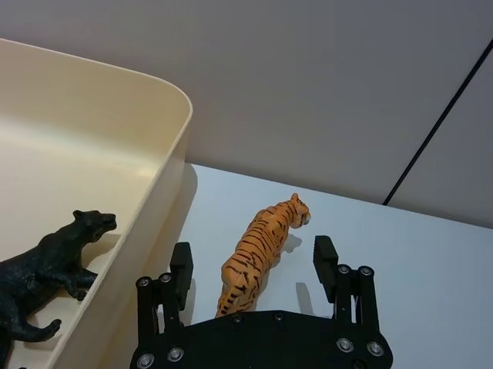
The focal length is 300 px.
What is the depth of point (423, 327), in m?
0.22
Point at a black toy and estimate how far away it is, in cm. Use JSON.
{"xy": [33, 276], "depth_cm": 16.4}
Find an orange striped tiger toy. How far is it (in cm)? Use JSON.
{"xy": [257, 251], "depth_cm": 17.1}
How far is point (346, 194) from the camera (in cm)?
30.3
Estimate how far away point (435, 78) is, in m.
0.22
